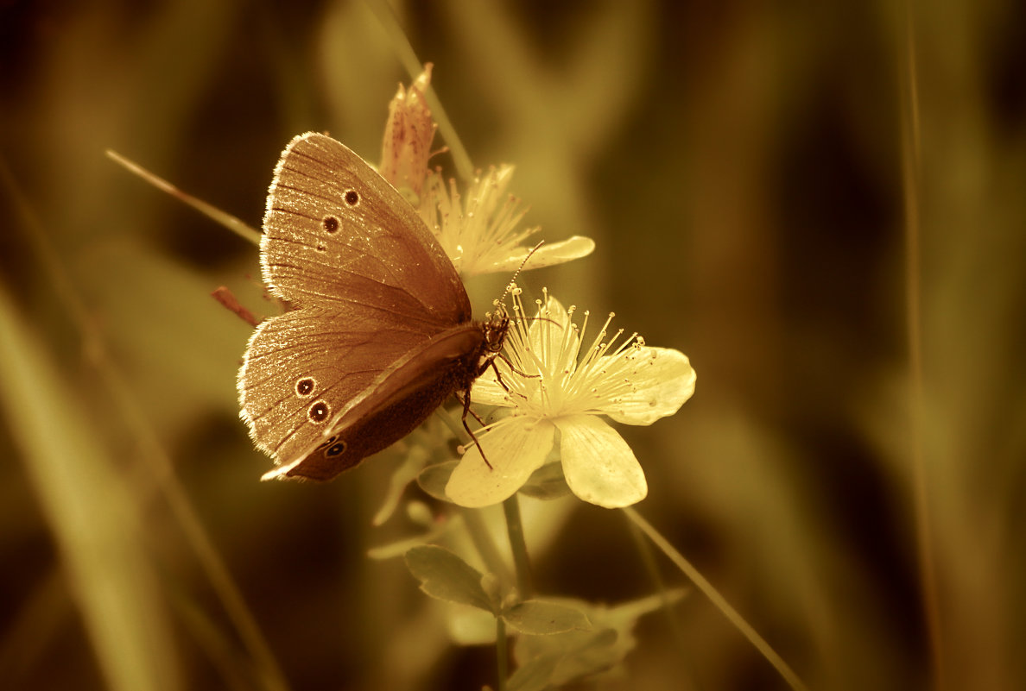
Report the depth value at the leaf pair at <487, 596>. A rough figure will do. about 3 inches
Is the brown butterfly at <352, 317> small enough across to fit a 1.4 inches opening? yes
